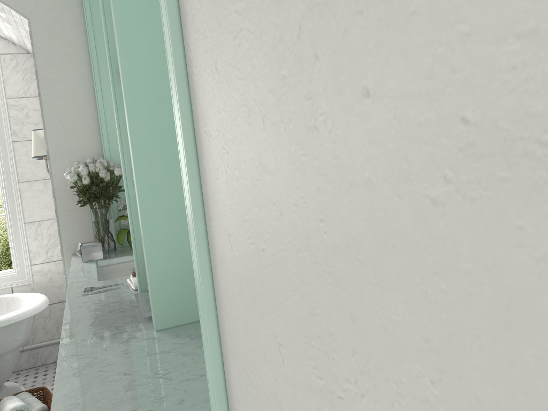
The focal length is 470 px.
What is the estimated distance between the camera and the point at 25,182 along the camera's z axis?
4243mm

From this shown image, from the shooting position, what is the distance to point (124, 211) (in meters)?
3.35

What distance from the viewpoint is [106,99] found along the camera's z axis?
330 cm

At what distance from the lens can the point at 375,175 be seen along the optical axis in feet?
0.99

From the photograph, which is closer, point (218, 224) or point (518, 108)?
point (518, 108)

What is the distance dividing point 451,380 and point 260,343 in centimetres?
34

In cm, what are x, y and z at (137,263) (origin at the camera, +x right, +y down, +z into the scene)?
(-56, 32, 194)

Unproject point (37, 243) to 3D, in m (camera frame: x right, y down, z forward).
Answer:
(-2.14, 0.52, 4.29)

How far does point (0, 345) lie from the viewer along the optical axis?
11.0ft

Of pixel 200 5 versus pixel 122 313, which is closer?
pixel 200 5

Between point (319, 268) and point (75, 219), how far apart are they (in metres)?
3.22

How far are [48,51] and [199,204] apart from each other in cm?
298

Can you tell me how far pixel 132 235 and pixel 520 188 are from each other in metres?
1.87

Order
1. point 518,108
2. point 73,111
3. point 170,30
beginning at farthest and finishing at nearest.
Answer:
1. point 73,111
2. point 170,30
3. point 518,108

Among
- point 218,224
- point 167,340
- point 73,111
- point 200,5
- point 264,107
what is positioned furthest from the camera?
point 73,111

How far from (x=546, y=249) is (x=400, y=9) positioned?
145mm

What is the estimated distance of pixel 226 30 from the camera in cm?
54

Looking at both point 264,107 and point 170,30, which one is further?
point 170,30

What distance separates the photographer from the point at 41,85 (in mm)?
3193

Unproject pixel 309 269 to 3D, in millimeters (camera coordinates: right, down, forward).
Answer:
(31, 73, 414)

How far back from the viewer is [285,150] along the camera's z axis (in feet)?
1.41

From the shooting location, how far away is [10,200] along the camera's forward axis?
420 cm

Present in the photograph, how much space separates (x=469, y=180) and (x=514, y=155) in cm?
3
